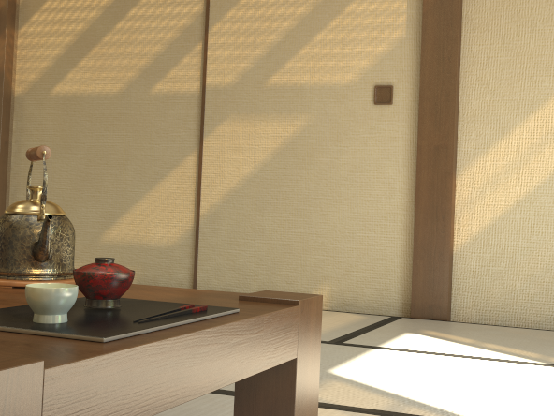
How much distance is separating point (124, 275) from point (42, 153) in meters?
0.53

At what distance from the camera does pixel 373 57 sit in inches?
172

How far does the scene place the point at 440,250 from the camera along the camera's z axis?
4.13m

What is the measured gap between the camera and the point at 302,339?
1621 mm

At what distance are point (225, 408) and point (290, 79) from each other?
2.68 metres

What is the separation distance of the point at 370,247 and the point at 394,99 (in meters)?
0.79

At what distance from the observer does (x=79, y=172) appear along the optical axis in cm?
513

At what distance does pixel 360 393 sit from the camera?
240 centimetres

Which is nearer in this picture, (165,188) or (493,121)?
(493,121)

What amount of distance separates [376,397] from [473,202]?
1994 mm

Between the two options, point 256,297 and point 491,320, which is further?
point 491,320

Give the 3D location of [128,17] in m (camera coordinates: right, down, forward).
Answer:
(-0.89, -1.14, 5.01)

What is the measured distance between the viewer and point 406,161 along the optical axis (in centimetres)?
428

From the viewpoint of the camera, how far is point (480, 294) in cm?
412

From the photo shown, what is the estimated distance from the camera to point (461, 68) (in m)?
4.17

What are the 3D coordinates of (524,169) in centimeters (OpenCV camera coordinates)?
(122, -19, 404)

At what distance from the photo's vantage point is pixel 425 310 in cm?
415

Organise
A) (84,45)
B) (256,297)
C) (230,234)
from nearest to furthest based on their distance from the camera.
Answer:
(256,297), (230,234), (84,45)

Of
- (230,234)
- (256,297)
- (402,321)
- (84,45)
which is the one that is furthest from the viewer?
(84,45)

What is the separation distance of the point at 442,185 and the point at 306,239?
82 centimetres

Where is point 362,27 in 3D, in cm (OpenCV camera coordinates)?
(46, -96, 439)

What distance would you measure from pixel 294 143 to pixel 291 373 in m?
3.01
